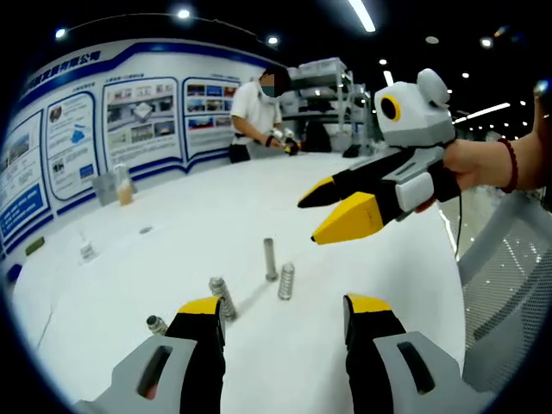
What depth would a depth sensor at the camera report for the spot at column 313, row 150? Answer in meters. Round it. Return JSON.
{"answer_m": 2.3}
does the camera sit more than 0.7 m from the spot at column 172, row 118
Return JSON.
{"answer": true}
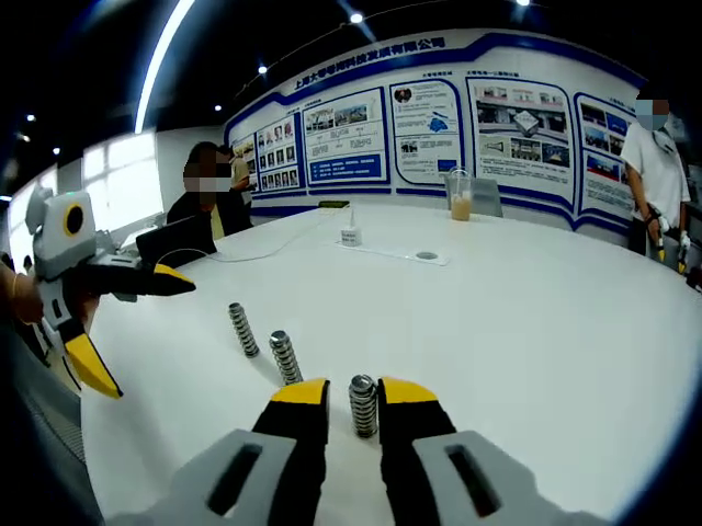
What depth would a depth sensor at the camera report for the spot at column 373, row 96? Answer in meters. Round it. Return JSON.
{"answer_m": 1.9}
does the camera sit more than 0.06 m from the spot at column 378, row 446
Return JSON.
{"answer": true}
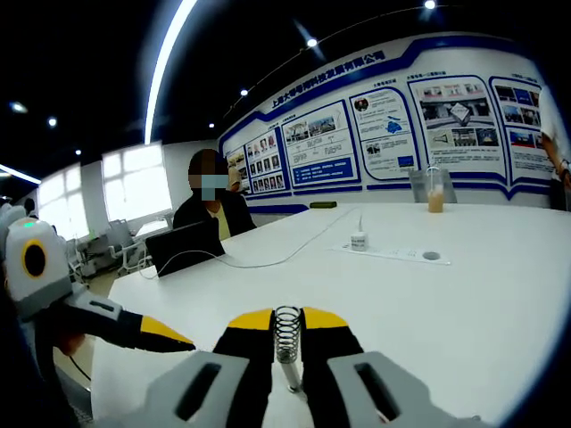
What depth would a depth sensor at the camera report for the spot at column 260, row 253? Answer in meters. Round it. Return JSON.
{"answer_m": 0.5}
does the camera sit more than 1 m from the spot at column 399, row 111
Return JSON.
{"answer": true}
